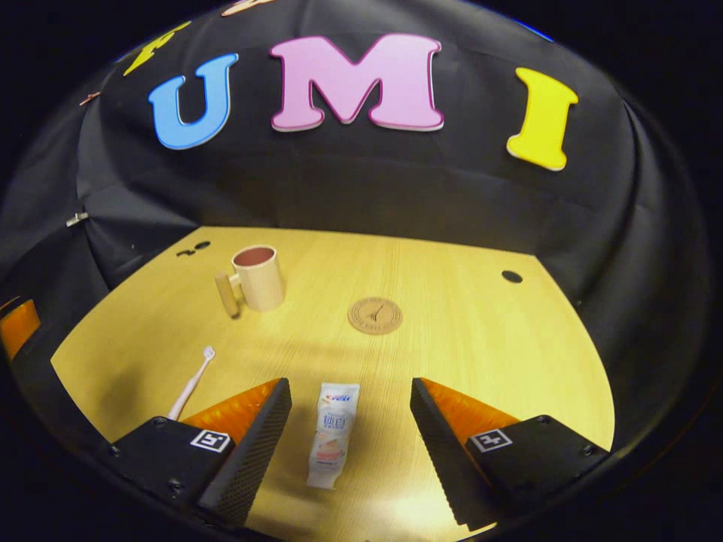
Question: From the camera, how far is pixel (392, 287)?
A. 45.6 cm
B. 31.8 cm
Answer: A. 45.6 cm

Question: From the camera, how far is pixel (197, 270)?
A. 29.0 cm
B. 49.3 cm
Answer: B. 49.3 cm

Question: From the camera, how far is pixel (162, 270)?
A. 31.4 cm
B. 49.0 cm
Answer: B. 49.0 cm

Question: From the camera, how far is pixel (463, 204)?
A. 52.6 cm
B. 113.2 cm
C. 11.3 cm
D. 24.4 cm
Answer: A. 52.6 cm

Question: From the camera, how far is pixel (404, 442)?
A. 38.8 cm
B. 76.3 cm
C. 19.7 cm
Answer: C. 19.7 cm

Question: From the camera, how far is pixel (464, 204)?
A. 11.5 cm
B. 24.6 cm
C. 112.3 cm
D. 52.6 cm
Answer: D. 52.6 cm

